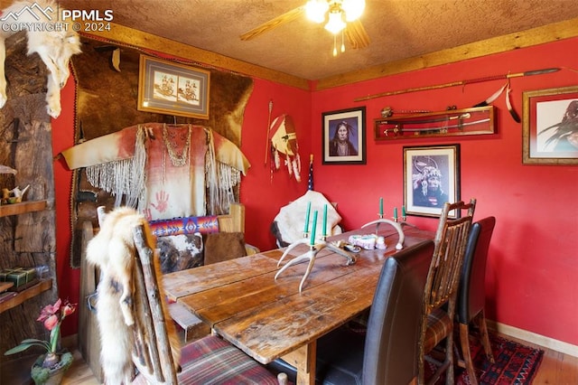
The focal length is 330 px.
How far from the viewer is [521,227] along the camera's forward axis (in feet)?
8.10

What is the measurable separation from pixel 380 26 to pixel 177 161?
182cm

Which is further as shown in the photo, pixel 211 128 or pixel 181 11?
pixel 211 128

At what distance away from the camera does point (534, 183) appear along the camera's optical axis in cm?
240

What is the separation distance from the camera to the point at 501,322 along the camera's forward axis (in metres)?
2.57

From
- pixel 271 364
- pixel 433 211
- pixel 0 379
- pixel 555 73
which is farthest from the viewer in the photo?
pixel 433 211

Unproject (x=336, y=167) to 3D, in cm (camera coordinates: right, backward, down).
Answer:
(53, -364, -28)

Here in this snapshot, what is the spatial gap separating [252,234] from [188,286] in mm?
1883

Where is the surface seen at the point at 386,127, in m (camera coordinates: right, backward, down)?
(0.94, -3.14, -0.62)

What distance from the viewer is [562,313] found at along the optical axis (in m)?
2.31

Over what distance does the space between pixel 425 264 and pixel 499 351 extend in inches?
66.4

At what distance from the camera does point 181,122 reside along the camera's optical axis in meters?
2.73

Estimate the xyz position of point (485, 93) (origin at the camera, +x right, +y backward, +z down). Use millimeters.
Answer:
(1565, -2607, -788)

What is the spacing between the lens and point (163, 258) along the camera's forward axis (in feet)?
7.41

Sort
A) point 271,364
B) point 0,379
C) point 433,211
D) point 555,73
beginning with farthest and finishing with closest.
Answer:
point 433,211
point 555,73
point 0,379
point 271,364

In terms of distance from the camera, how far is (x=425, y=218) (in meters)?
2.96

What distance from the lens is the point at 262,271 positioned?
1.65 meters

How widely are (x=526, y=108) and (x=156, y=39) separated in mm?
2838

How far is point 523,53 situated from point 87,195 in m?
3.32

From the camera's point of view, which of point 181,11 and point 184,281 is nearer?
point 184,281

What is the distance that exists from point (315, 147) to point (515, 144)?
1955mm

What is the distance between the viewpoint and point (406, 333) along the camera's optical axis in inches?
48.1

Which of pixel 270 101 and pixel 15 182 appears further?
pixel 270 101
